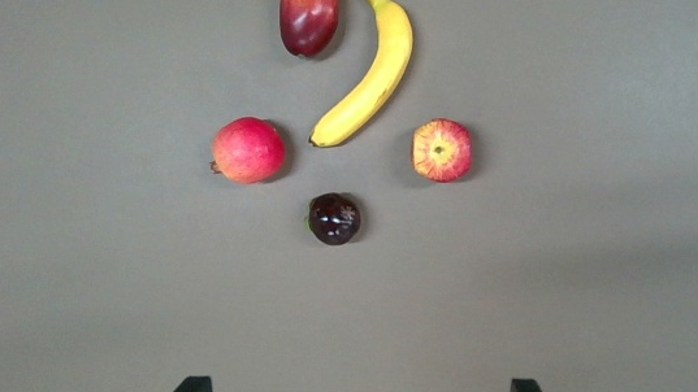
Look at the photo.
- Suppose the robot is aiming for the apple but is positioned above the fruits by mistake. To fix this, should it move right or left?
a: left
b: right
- b
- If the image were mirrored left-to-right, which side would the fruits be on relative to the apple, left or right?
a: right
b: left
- a
